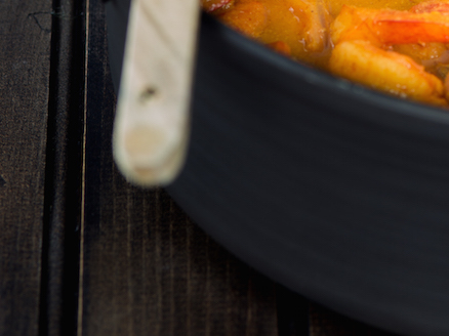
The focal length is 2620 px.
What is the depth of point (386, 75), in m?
0.733
